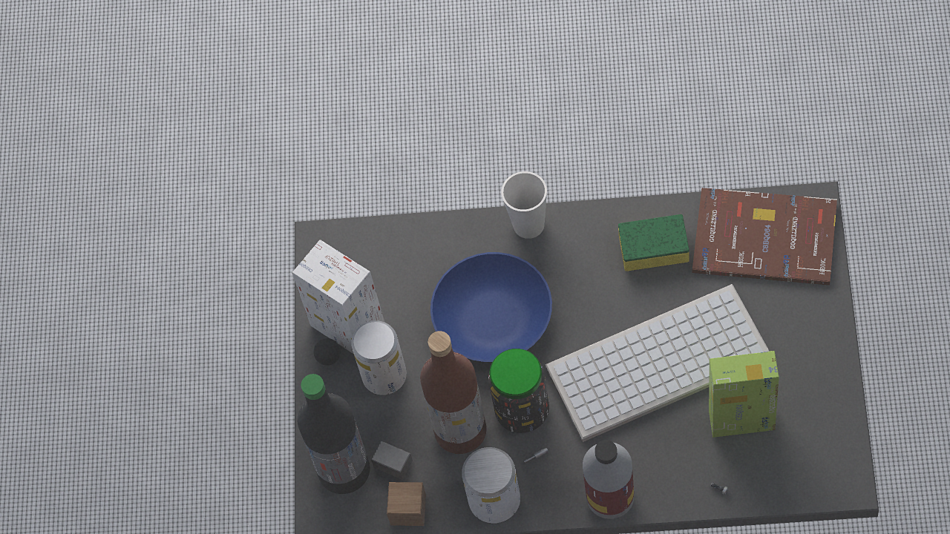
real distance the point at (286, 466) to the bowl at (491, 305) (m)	0.79
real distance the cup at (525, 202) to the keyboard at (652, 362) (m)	0.32
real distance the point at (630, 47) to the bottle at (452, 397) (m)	1.42
